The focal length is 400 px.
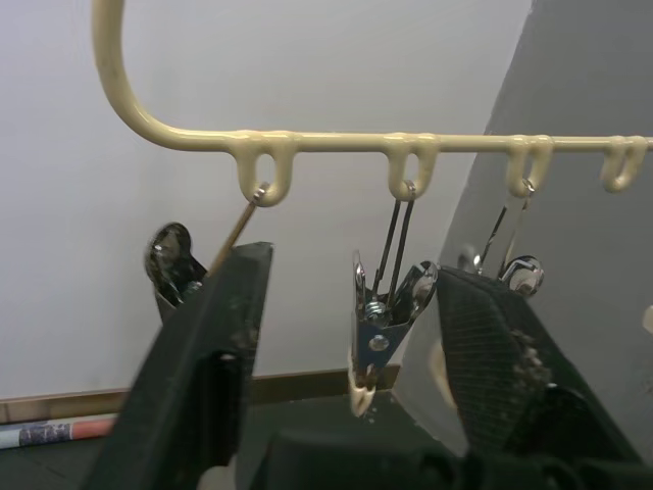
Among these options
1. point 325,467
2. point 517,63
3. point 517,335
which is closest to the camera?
point 325,467

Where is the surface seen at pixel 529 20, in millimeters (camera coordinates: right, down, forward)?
(409, -446, 781)

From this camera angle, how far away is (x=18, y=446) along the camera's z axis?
0.84 metres

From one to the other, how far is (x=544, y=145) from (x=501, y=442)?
153mm

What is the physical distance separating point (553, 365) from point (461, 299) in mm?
27

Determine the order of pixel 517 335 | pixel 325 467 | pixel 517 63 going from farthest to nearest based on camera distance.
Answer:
pixel 517 63
pixel 517 335
pixel 325 467

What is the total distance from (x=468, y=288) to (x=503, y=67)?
94.1cm

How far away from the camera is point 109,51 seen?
9.5 centimetres

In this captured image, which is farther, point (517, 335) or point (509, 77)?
point (509, 77)

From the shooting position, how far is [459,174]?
0.95 meters

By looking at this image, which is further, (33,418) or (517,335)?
(33,418)

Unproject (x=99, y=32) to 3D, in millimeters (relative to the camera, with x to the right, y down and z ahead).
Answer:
(-52, -49, 91)

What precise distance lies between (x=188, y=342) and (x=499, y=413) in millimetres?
55

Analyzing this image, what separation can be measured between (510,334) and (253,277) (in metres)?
0.05

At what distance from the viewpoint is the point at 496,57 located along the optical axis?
843mm

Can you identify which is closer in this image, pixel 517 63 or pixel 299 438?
pixel 299 438

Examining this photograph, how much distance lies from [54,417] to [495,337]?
41.85 inches

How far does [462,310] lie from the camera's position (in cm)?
8.7

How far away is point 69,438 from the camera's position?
861mm

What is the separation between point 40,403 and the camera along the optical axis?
83.6 cm

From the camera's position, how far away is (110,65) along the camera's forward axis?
9.8 cm

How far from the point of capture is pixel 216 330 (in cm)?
6.5

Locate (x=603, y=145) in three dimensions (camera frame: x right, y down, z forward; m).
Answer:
(0.131, -0.047, 0.184)
